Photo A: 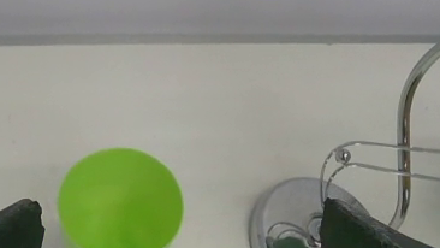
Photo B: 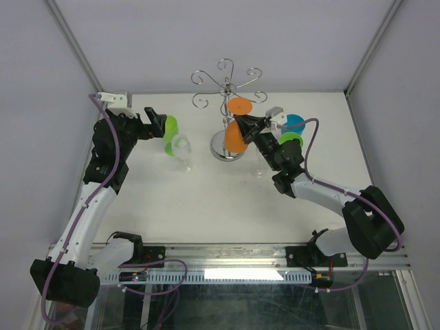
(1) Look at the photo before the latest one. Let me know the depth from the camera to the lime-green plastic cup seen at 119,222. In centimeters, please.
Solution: It's 38.4cm away.
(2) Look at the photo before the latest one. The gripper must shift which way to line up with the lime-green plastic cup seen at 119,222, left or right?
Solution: Left.
